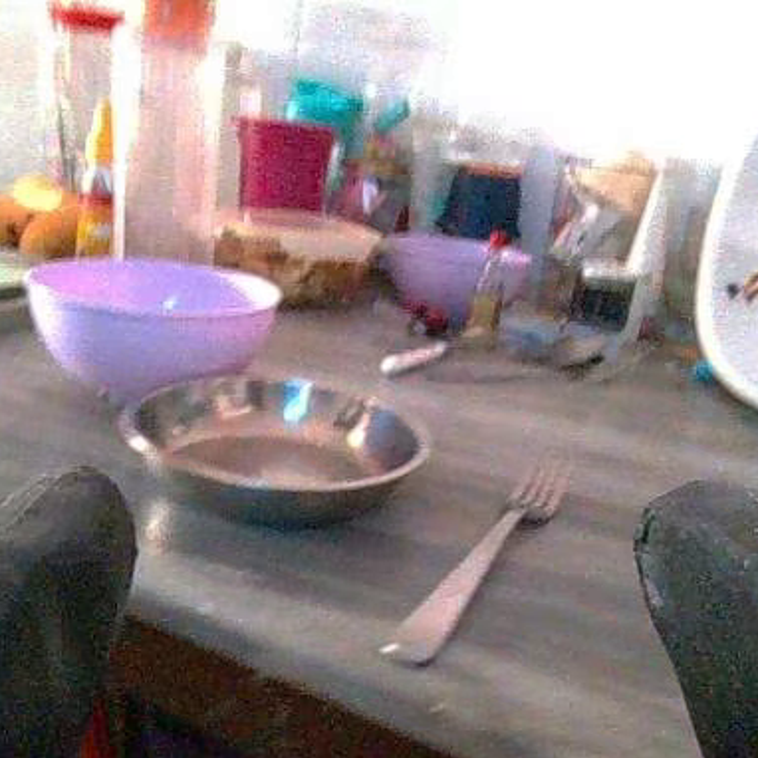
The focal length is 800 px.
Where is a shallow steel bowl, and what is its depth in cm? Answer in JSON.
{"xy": [276, 445], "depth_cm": 40.9}
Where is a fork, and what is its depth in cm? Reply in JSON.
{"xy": [475, 564], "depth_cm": 33.4}
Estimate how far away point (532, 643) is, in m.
0.294
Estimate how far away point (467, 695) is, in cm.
26.6
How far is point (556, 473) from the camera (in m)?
0.437
